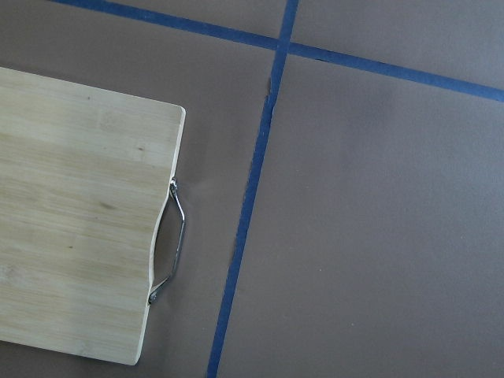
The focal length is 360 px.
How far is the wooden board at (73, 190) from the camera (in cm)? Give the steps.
Actual span ≈ 24.2 cm
Edges: (44, 348), (93, 88)
Span in pixels = √((93 − 44)² + (348 − 88)²) = 265 px
Depth = focal length × actual span ÷ span in pixels = 360 × 24.2 ÷ 265 = 32.9 cm
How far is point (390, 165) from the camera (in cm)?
33.9
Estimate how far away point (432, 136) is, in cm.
33.8
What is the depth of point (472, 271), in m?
0.350
